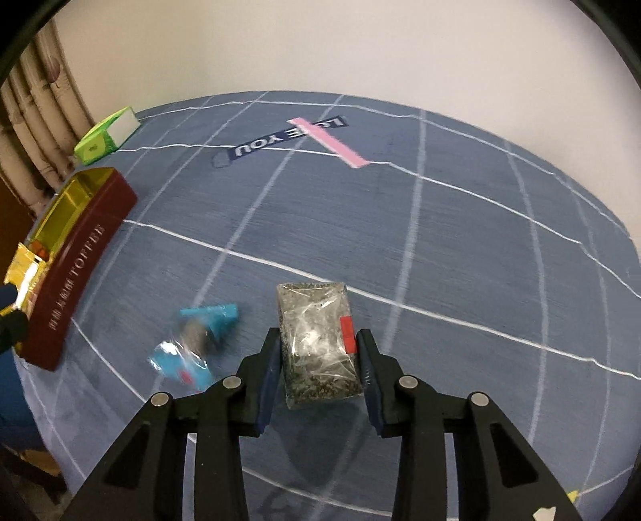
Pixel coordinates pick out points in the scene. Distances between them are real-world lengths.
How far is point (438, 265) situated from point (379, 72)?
0.28 m

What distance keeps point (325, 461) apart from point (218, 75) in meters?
0.54

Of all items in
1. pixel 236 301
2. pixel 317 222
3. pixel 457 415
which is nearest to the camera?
pixel 457 415

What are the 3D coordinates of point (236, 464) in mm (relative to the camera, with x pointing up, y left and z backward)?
(-50, 22, -48)

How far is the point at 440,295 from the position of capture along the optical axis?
144mm

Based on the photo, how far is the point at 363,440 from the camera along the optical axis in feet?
0.35

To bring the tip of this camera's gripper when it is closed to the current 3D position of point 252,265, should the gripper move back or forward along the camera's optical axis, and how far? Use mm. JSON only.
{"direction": "forward", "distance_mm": 34}

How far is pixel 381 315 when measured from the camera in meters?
0.14

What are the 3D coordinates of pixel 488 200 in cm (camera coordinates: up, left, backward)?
(6.5, -15.4, -18.0)

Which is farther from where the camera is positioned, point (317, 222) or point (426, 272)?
point (317, 222)

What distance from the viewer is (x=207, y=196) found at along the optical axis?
202 mm

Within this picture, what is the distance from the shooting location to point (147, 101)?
1.289 ft

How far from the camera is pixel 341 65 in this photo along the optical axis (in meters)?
0.26

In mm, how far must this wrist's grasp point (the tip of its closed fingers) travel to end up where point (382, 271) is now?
60

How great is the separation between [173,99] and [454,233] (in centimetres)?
59.5

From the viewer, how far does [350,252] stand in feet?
0.53

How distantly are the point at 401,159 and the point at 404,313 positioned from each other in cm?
15.0

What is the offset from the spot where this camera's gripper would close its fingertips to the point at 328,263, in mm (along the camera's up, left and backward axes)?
(42, -5, -30)

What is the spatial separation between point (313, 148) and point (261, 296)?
156 millimetres

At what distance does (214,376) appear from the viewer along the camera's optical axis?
0.420 ft

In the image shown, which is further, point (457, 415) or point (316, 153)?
point (316, 153)

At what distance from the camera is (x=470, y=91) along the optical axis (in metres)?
0.21

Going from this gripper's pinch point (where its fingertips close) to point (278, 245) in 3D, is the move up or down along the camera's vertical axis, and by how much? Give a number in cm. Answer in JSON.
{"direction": "up", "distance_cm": 5.5}

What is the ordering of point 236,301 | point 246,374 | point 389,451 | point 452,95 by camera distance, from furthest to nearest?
point 452,95, point 236,301, point 389,451, point 246,374

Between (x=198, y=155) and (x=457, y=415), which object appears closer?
(x=457, y=415)

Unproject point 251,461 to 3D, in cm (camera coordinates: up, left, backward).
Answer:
(-10.4, 3.7, -10.3)

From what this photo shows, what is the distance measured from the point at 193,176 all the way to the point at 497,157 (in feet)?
1.13
